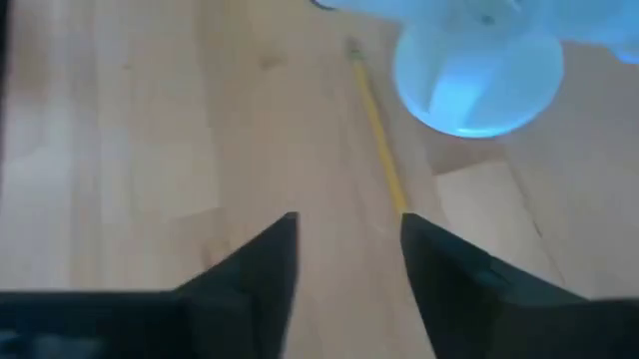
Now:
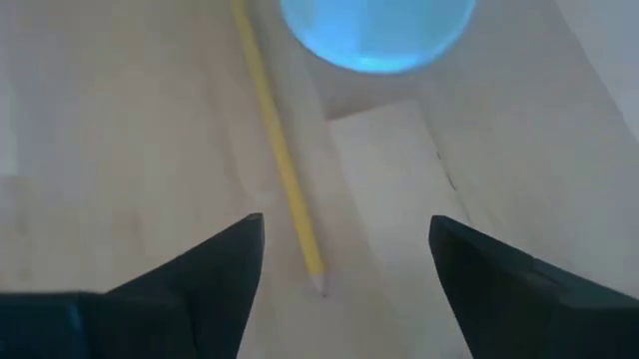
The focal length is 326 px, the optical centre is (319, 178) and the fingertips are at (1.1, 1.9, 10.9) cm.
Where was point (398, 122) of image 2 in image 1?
[492, 177]
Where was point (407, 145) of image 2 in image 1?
[499, 197]
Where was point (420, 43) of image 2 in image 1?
[510, 115]
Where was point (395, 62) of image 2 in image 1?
[490, 130]
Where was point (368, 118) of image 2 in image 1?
[468, 174]
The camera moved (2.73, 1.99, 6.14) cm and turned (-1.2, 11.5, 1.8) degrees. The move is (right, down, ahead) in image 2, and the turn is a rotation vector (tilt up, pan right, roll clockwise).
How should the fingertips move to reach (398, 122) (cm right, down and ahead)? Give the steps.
Match in image 1: (492, 177)
Lens distortion: small
Without the rotation = (492, 177) rotated by (1.2, -11.5, -1.8) degrees = (415, 166)
Shift in y = 166 − 122 = 44 px
Pixels from centre = 166 − 178 = -12 px
Depth = (focal length × move down − pixels from centre × move ahead) ÷ shift = (326 × 1.99 − (-12) × 6.14) ÷ 44 = (648.74 − (-73.68)) ÷ 44 = 722.42 ÷ 44 = 16.4 cm
Right of the camera = (x − centre x) × depth ÷ focal length = (398 − 319) × 16.4 ÷ 326 = 4.0 cm
Down from the camera = (y − centre y) × depth ÷ focal length = (122 − 178) × 16.4 ÷ 326 = -2.8 cm
Offset = (right, down, depth) − fingertips = (4.0, -2.8, 16.4) − (1.1, 1.9, 10.9) = (2.9, -4.7, 5.5) cm
Is that point where the fingertips would close? no
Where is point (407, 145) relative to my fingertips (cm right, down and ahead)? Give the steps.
Match in image 1: (499, 197)
Lens distortion: small
Without the rotation = (499, 197) rotated by (1.2, -11.5, -1.8) degrees = (421, 185)
Shift in y = 185 − 145 = 40 px
Pixels from centre = 185 − 178 = 7 px
Depth = (focal length × move down − pixels from centre × move ahead) ÷ shift = (326 × 1.99 − 7 × 6.14) ÷ 40 = (648.74 − 42.98) ÷ 40 = 605.76 ÷ 40 = 15.1 cm
Right of the camera = (x − centre x) × depth ÷ focal length = (407 − 319) × 15.1 ÷ 326 = 4.1 cm
Down from the camera = (y − centre y) × depth ÷ focal length = (145 − 178) × 15.1 ÷ 326 = -1.5 cm
Offset = (right, down, depth) − fingertips = (4.1, -1.5, 15.1) − (1.1, 1.9, 10.9) = (3.0, -3.4, 4.2) cm
Is that point where the fingertips would close? no
